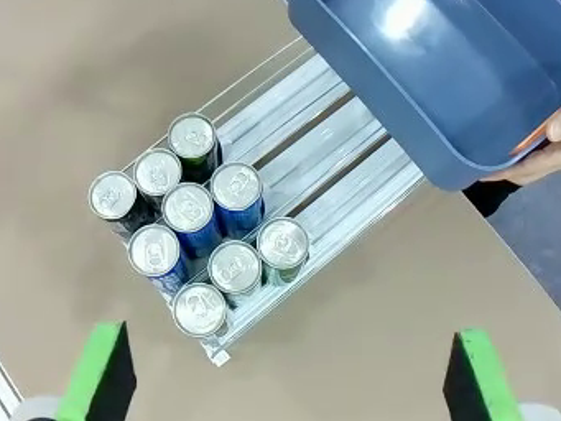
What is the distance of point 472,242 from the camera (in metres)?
0.72

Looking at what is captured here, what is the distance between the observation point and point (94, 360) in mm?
133

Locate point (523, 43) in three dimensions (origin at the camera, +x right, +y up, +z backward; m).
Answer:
(0.247, 0.166, -0.548)

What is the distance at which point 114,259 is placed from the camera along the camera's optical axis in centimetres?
70.8

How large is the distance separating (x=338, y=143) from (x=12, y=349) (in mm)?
489

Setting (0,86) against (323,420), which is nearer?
(323,420)

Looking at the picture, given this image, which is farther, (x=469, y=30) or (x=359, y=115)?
(x=359, y=115)

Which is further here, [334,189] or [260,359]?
[334,189]

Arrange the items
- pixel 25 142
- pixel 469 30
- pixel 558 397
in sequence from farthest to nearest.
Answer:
pixel 25 142 → pixel 558 397 → pixel 469 30

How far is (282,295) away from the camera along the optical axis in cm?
68.8

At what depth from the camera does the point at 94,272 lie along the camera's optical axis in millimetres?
703

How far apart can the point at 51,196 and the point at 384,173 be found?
42.7 cm

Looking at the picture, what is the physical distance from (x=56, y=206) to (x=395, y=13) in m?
0.47

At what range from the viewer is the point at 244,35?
2.599 feet

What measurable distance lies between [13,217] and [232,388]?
354 millimetres

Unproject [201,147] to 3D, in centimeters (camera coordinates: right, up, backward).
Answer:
(-8.3, 6.6, -61.7)

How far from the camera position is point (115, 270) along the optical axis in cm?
70.5

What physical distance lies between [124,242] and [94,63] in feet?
0.85

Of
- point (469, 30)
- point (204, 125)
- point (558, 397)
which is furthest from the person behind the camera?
point (558, 397)

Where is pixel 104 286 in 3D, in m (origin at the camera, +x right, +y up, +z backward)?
(-0.214, -0.095, -0.699)

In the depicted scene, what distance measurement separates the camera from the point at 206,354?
26.82 inches

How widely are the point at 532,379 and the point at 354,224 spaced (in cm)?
30.1

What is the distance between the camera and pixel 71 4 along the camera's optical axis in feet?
2.62
